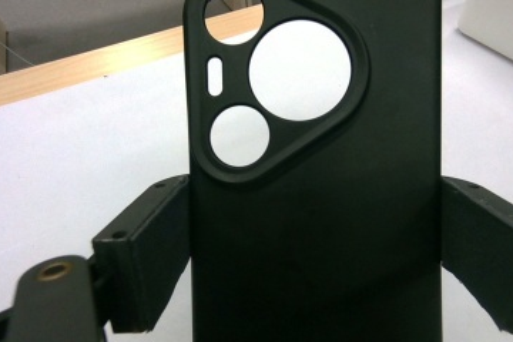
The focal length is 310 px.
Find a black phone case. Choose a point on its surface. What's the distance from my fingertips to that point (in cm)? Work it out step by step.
Where the fingertips would meet: at (312, 191), depth ≈ 11.4 cm
Black phone case: at (314, 244), depth ≈ 8.2 cm
Forward = object depth − fingertip depth = 8.2 − 11.4 = -3.2 cm
Right of the fingertips ≈ -0.2 cm
Down from the fingertips ≈ 1.2 cm
Total distance = √(forward² + right² + down²) = √((-3.2)² + (-0.2)² + 1.2²) = 3.4 cm
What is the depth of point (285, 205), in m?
0.081
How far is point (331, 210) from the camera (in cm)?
8.1
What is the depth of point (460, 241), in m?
0.076
